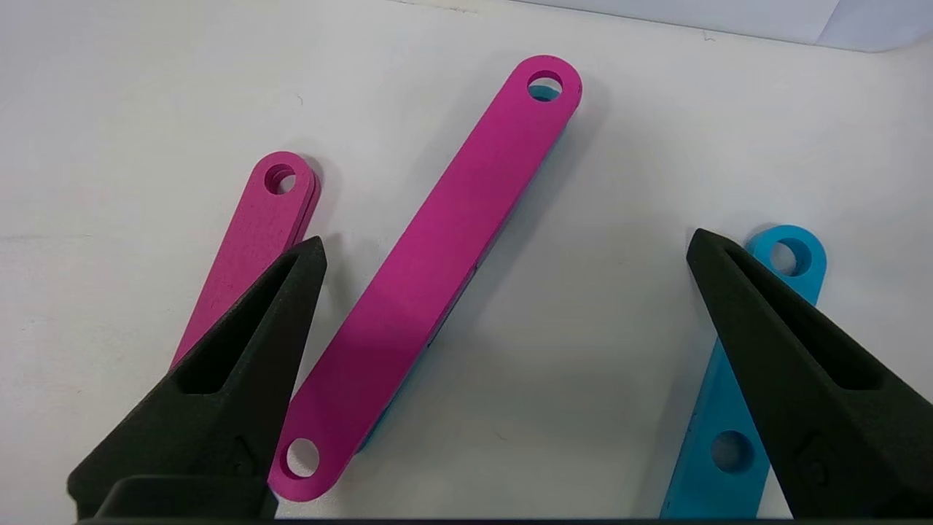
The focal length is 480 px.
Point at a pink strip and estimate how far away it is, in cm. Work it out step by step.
Location: (438, 269)
Endpoints: (389, 255), (457, 300)
Apparent size = √((457 - 389)² + (300 - 255)²) = 82 px
True size ≈ 2.1 cm
Depth = focal length · true size / apparent size = 480 · 2.1 / 82 = 12.3 cm
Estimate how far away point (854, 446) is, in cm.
7.0
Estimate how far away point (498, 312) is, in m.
0.13
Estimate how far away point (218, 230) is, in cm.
13.9
